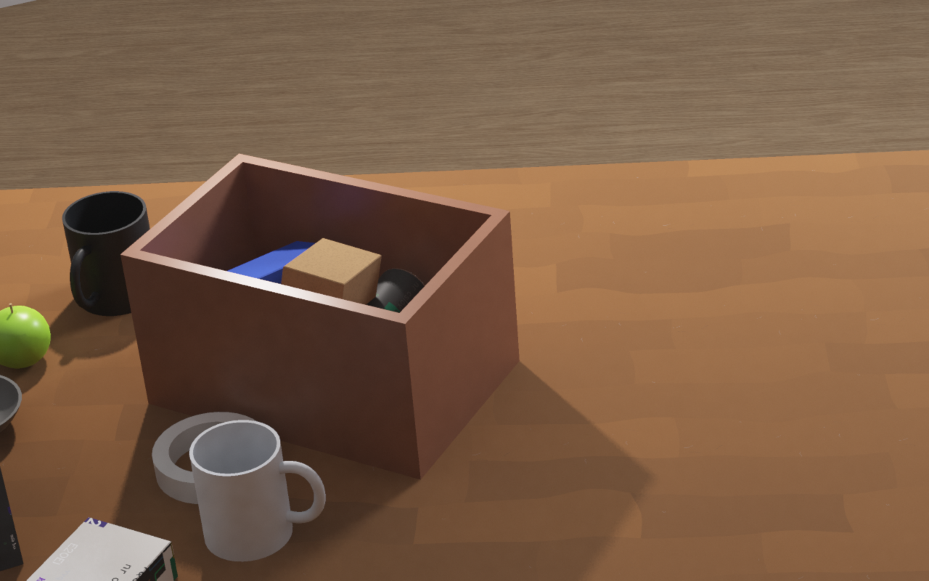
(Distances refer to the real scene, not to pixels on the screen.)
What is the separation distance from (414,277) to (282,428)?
0.191 m

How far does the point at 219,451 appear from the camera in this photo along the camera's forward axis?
179.8 cm

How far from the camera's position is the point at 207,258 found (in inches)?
78.71

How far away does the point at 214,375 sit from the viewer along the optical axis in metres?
1.914

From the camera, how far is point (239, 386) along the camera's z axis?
1905mm

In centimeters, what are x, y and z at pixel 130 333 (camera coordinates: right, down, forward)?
(-33.9, 4.4, 208.6)

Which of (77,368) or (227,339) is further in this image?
(77,368)

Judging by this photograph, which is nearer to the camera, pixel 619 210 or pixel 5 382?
pixel 5 382

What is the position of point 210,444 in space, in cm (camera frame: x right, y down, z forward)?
(-22.0, 13.4, 178.8)

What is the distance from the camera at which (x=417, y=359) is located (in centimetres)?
179.8

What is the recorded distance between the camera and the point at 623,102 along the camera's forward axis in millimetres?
4388

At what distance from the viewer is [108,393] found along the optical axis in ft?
6.565

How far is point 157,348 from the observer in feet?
6.342

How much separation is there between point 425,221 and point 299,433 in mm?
233

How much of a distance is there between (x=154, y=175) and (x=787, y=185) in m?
2.251

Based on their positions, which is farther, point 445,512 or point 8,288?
point 8,288

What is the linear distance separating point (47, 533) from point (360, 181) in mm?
443
